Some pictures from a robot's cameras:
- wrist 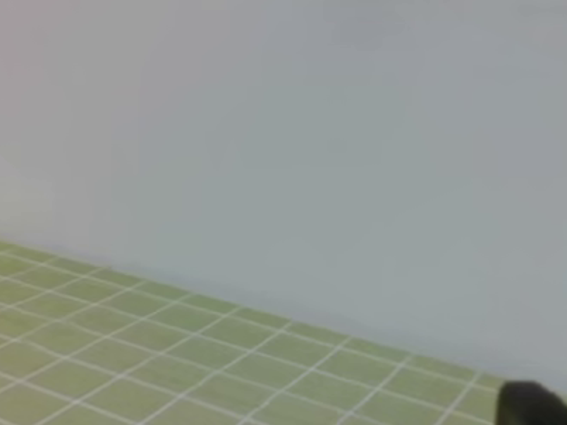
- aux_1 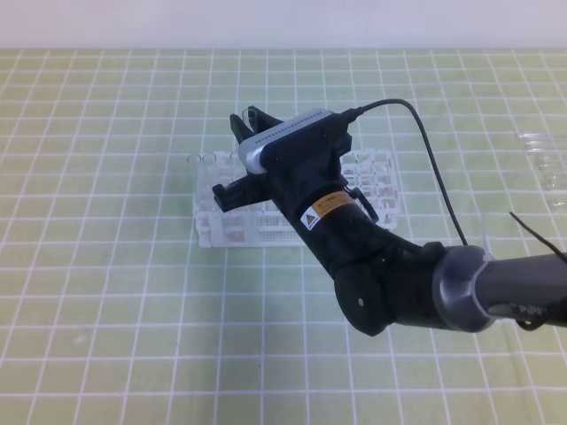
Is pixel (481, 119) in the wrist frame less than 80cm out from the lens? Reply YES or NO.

YES

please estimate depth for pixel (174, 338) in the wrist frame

About 59.0cm

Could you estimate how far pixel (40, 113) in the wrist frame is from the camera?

About 72.0cm

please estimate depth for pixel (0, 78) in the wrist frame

About 73.4cm

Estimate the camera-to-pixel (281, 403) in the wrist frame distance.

About 50.7cm

